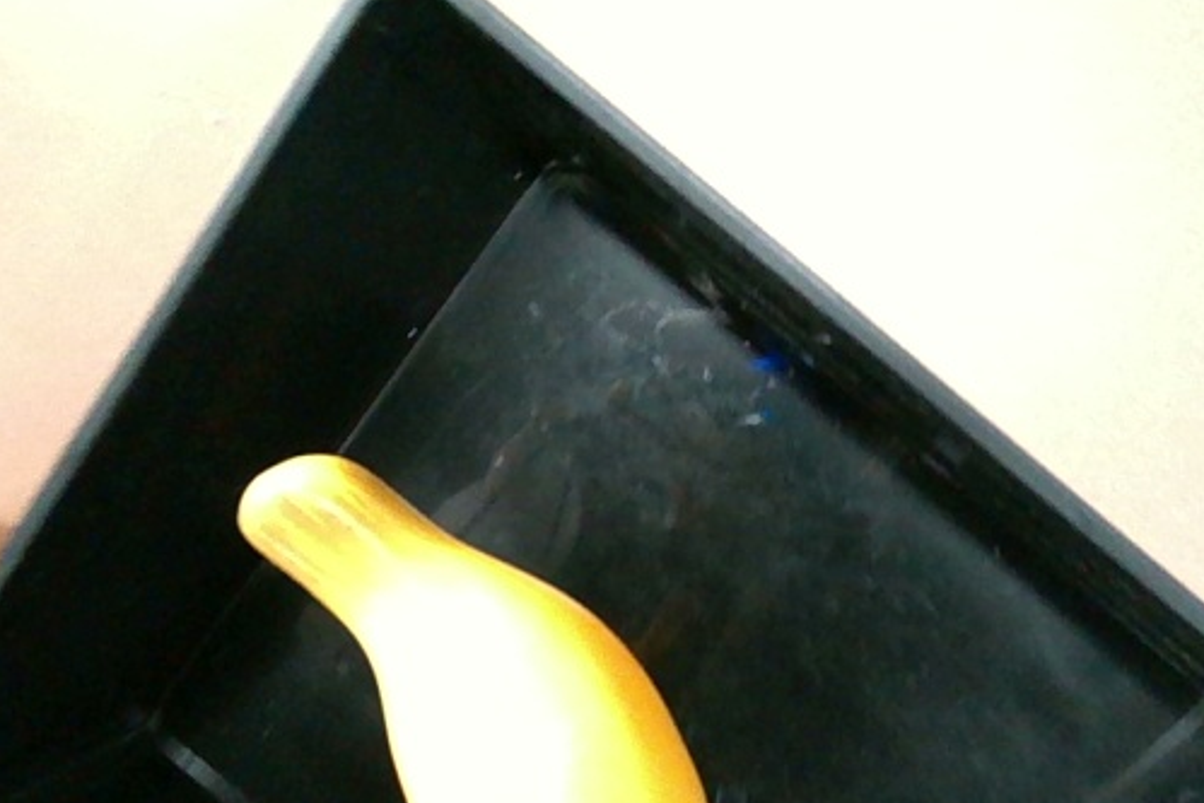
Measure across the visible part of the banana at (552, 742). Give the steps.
Real span: about 3.5 cm
Opposite edges: (408, 798), (660, 701)
Span in pixels = sqrt((660 - 408)^2 + (798 - 701)^2) = 270 px
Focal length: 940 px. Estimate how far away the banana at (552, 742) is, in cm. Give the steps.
Distance from the camera = focal length * real span / span in pixels = 940 * 3.5 / 270 = 12.2 cm
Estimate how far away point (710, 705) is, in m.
0.262
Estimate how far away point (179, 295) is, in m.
0.157
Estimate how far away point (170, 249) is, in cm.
26.2
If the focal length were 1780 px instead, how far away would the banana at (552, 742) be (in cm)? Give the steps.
Distance from the camera = focal length * real span / span in pixels = 1780 * 3.5 / 270 = 23.1 cm
